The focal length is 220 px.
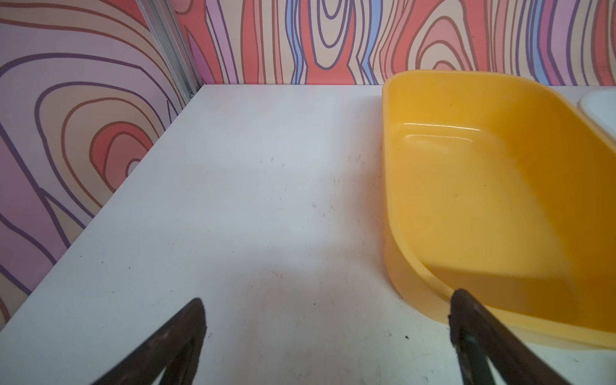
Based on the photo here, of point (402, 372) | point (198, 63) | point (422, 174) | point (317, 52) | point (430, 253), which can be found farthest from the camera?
point (198, 63)

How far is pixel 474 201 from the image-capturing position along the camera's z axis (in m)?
0.209

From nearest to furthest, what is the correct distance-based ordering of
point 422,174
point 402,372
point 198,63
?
point 402,372
point 422,174
point 198,63

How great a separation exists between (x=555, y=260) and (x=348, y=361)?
17.8 cm

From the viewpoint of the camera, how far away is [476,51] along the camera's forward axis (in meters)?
0.357

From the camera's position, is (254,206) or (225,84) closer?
(254,206)

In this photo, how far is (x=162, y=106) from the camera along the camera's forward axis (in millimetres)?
379

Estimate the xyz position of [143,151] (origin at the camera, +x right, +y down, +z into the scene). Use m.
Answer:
(-0.268, -0.056, 0.346)

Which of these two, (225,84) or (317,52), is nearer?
(317,52)

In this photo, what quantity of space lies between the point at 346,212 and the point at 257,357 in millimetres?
129

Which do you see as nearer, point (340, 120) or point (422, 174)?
point (422, 174)

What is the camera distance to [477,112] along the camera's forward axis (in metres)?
0.258

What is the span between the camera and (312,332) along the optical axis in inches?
6.02

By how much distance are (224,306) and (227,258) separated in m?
0.037

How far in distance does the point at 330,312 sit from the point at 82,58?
1.271ft

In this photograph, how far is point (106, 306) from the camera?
0.563ft

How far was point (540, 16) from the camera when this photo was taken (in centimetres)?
31.8

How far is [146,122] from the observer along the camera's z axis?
35.0cm

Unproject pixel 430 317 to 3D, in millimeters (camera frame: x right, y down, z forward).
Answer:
(83, 83, 149)

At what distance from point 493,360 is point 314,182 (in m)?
0.188

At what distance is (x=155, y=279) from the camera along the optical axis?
182 mm

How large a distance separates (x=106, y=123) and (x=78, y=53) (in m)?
0.076

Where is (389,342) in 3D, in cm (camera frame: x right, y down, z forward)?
(5.4, 9.8, 14.7)
